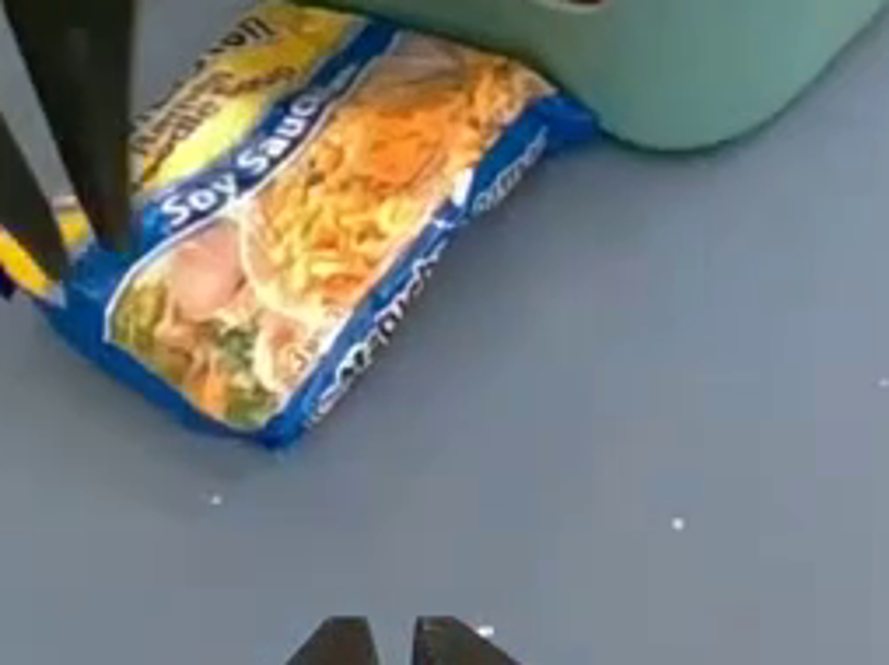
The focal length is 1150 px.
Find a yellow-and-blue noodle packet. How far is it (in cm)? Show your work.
Location: (348, 134)
Endpoints: (114, 372), (434, 39)
Span in the image = √((434 − 114)² + (372 − 39)²) = 462 px
Real span ≈ 12.3 cm
Depth = focal length × real span ÷ span in the image = 1150 × 12.3 ÷ 462 = 30.6 cm
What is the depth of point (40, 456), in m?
0.303
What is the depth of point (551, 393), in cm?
27.4
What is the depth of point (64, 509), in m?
0.292
